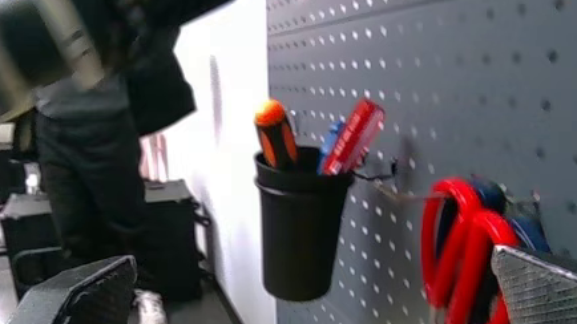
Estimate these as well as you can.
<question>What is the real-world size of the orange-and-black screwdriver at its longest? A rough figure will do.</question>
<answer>5cm</answer>
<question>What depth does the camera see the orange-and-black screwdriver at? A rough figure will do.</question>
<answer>38cm</answer>
